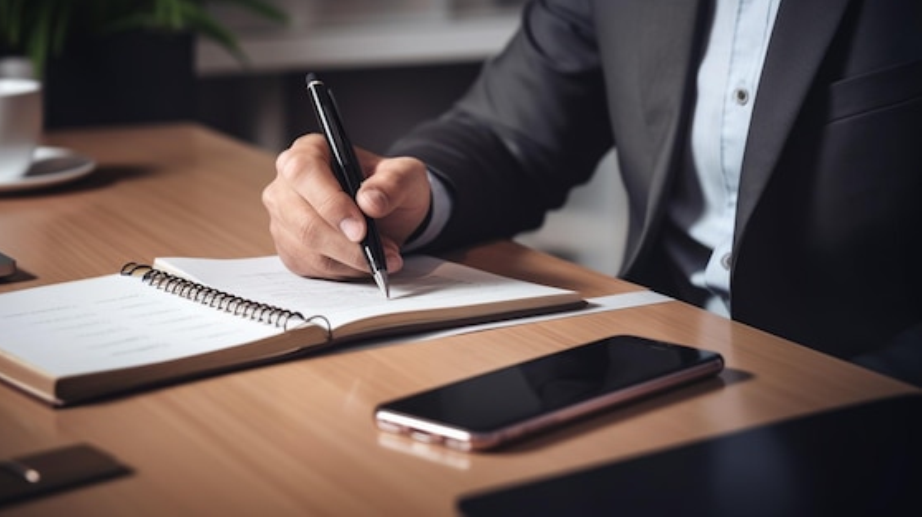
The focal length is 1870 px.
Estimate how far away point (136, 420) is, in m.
0.787
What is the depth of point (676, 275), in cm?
118.7
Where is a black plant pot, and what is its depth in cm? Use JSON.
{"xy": [123, 80], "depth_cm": 151.2}
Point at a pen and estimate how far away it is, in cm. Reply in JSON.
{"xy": [347, 174], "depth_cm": 99.1}
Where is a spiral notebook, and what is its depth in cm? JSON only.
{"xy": [204, 321], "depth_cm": 87.4}
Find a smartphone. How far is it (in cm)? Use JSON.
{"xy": [544, 392], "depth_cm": 79.4}
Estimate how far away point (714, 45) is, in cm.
114.6
